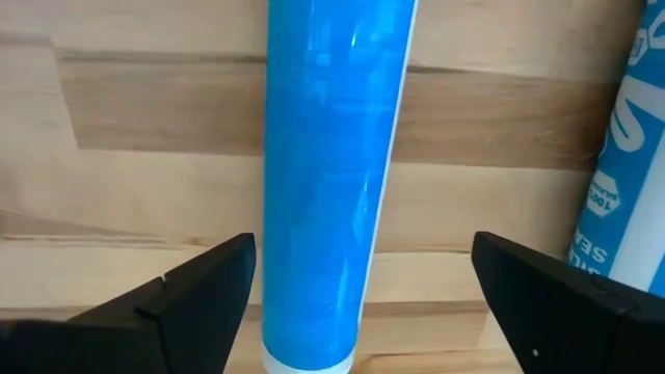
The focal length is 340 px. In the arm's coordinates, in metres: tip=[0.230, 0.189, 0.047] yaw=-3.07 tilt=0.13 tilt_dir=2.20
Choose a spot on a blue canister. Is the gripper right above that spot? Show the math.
Blue canister: pixel (617, 249)
Spot straight below the gripper: (364, 228)
Offset right in the picture ≈ 0.118 m
Offset up in the picture ≈ -0.028 m
Picture right, in the arm's axes = (cos(yaw), sin(yaw)) = (cos(-3.07), sin(-3.07)) = (-0.997, -0.072)
Picture up, in the arm's axes = (-sin(yaw), cos(yaw)) = (0.072, -0.997)
Move = offset right × picture right + offset up × picture up = 0.118 × (-0.997, -0.072) + (-0.028) × (0.072, -0.997) = (-0.120, 0.019) m
Target = tip + move = (0.230, 0.189) + (-0.120, 0.019) = (0.110, 0.208) m
Distance to move = √((-0.120)² + 0.019²) = 0.121 m
Lined up (within 0.02 m)? 0.121 ≥ 0.02, so no
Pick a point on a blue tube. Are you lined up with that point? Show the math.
Blue tube: pixel (338, 41)
Spot straight below the gripper: (364, 228)
Offset right in the picture ≈ -0.010 m
Offset up in the picture ≈ 0.060 m
Picture right, in the arm's axes = (cos(yaw), sin(yaw)) = (cos(-3.07), sin(-3.07)) = (-0.997, -0.072)
Picture up, in the arm's axes = (-sin(yaw), cos(yaw)) = (0.072, -0.997)
Move = offset right × picture right + offset up × picture up = -0.010 × (-0.997, -0.072) + 0.060 × (0.072, -0.997) = (0.014, -0.059) m
Target = tip + move = (0.230, 0.189) + (0.014, -0.059) = (0.244, 0.130) m
Distance to move = √(0.014² + (-0.059)²) = 0.061 m
Lined up (within 0.02 m)? 0.061 ≥ 0.02, so no
